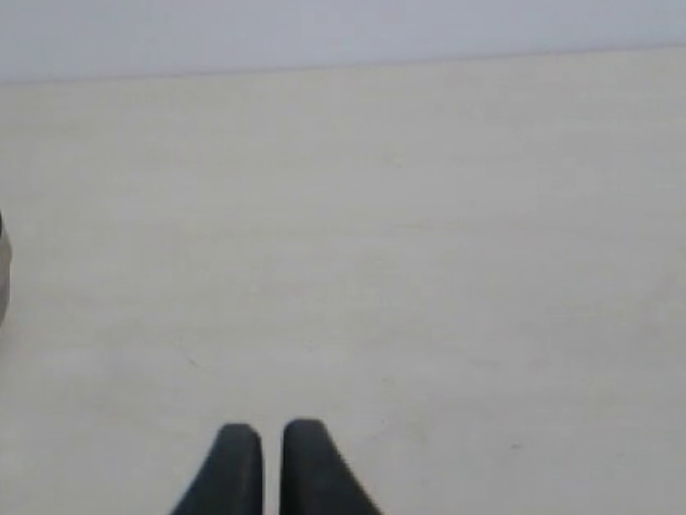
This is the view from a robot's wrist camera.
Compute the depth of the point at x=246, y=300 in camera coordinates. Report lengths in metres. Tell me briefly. The z-distance from the camera to the point at x=246, y=300 is 0.423 m.
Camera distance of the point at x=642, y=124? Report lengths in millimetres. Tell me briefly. The distance from the camera to the point at x=642, y=124 is 554 mm.
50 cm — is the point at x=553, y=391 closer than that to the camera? yes
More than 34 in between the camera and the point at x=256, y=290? no
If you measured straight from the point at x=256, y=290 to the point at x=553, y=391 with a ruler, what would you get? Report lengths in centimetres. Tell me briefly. Going straight from the point at x=256, y=290 to the point at x=553, y=391 covers 15.9 cm.
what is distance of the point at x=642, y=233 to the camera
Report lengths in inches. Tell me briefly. In this image, the depth of the point at x=642, y=233 is roughly 17.9 in.
